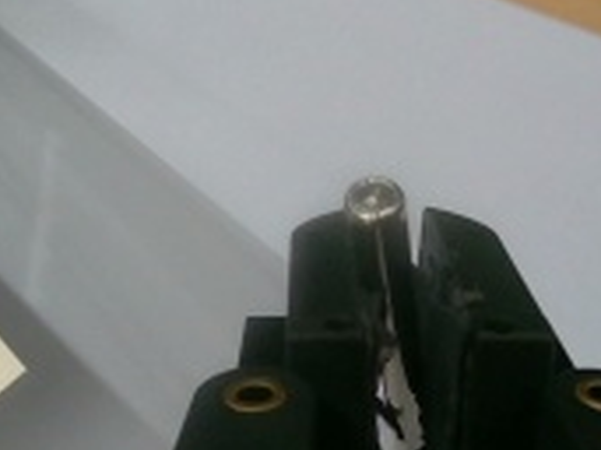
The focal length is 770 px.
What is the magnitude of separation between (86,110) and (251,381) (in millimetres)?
238

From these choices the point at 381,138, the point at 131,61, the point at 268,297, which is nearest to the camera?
the point at 268,297

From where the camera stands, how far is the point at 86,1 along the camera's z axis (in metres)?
0.349

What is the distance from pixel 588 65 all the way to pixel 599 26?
0.067m

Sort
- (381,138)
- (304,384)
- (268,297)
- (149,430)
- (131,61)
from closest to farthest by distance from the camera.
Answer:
(304,384), (149,430), (268,297), (381,138), (131,61)

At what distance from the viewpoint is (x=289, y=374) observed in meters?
0.076

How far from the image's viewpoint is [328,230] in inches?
4.08

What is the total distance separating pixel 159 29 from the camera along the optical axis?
0.329 m

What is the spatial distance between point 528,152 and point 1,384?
0.182 m

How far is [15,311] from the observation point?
22.8cm

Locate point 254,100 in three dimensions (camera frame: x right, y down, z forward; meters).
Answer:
(-0.017, -0.047, 0.291)

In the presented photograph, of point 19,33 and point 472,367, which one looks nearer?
point 472,367

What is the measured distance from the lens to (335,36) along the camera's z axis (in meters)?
0.317

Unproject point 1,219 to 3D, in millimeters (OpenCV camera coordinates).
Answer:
(-99, -2, 255)

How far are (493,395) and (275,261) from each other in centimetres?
16.0

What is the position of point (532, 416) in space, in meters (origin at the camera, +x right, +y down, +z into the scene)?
(0.024, 0.020, 0.077)

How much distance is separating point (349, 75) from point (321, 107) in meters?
0.021

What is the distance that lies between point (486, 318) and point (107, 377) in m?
0.153

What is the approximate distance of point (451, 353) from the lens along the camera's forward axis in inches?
3.20

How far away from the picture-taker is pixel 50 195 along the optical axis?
262mm

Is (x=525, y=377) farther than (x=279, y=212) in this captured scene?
No

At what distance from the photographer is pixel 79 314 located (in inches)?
8.85

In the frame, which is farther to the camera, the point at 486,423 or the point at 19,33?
the point at 19,33
